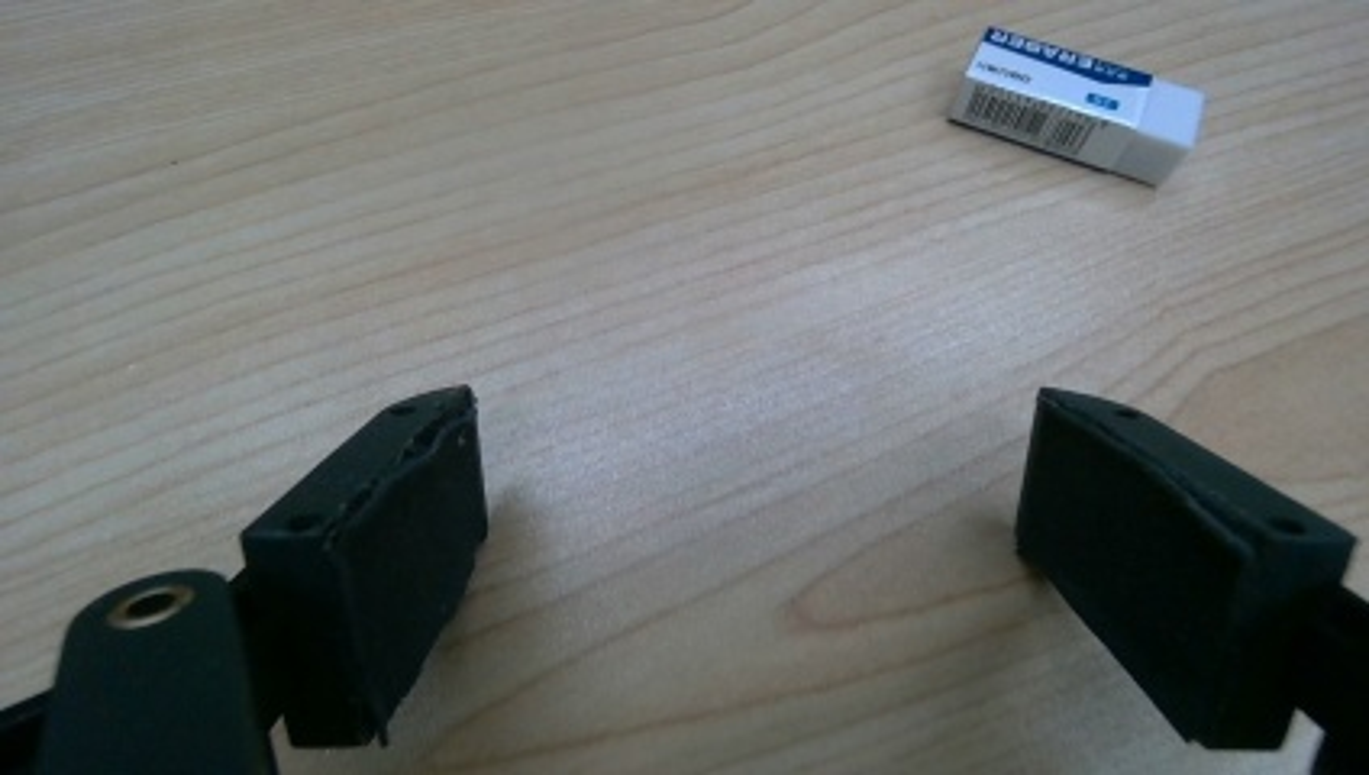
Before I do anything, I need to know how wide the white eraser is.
2.0 centimeters.
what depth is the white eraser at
13.0 centimeters.
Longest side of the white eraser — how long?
4.2 centimeters.
